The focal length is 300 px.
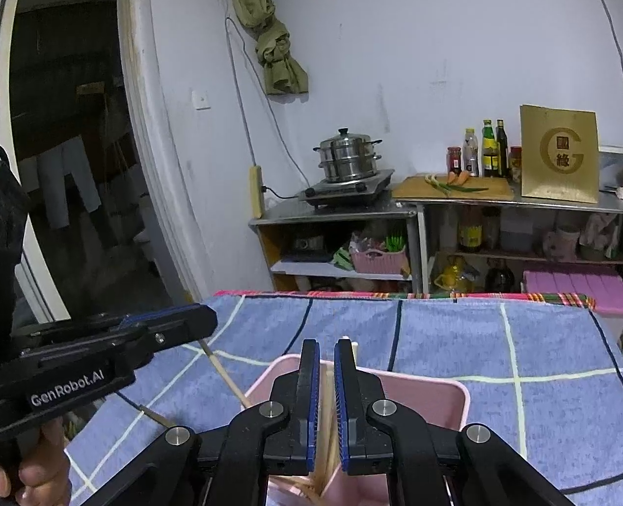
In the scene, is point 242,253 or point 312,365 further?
point 242,253

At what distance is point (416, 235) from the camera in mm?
1064

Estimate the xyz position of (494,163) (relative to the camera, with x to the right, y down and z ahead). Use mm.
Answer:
(808, -416, 1129)

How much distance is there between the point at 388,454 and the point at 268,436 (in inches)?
1.28

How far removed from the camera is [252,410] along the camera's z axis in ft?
0.261

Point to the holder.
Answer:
(424, 386)

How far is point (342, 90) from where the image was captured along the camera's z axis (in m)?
1.399

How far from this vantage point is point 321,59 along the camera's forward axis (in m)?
1.367

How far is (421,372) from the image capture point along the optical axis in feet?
1.118

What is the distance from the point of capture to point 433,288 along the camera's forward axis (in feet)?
4.118

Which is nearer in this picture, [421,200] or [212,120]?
[421,200]

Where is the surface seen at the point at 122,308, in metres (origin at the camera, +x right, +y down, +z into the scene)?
(-1.768, 0.483, 2.387)

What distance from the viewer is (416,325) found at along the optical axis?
417 mm

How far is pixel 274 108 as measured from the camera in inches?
58.68

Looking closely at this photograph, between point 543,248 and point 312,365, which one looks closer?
point 312,365

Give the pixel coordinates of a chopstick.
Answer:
[326,429]

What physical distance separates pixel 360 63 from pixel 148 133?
1.040m

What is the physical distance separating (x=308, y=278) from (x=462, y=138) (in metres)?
1.062

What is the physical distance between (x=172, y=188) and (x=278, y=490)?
1.142 metres
